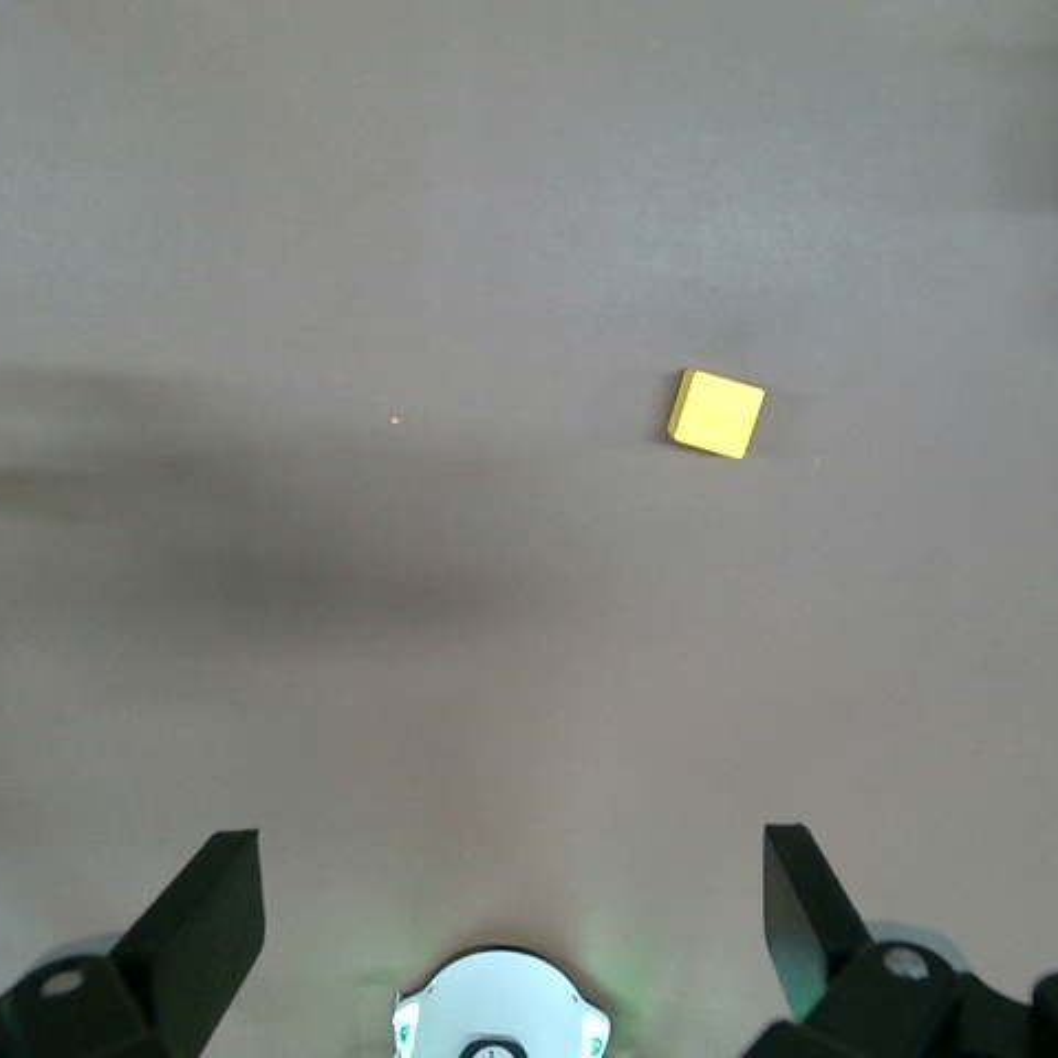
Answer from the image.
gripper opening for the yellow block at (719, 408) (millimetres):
55
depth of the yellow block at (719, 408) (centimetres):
58
